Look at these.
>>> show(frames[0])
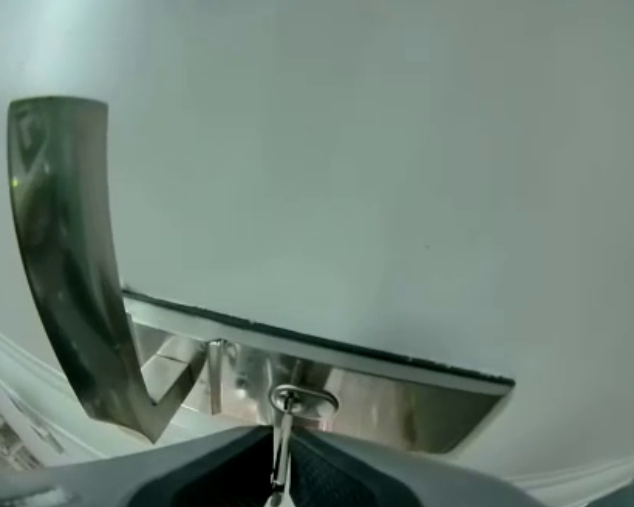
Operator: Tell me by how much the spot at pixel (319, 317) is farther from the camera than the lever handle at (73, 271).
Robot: 2.3 inches
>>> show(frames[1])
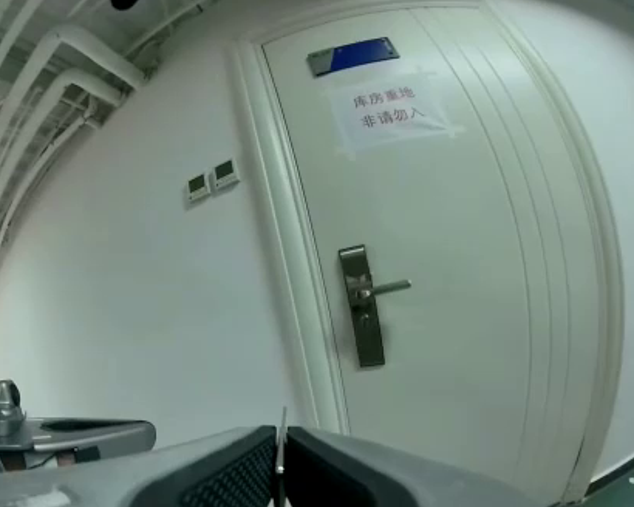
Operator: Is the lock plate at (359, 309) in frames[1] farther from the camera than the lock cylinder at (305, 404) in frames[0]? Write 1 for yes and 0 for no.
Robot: 1
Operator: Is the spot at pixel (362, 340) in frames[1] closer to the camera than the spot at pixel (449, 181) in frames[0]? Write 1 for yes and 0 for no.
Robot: 0
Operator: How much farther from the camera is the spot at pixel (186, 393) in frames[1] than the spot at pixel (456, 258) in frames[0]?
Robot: 22.4 inches
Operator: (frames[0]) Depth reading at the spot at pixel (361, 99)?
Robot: 3.1 inches
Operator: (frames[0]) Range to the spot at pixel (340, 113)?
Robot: 3.2 inches
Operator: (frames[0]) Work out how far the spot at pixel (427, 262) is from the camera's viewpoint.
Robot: 3.6 inches
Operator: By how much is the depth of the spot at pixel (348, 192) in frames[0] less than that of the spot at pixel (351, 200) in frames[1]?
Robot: 22.0 inches
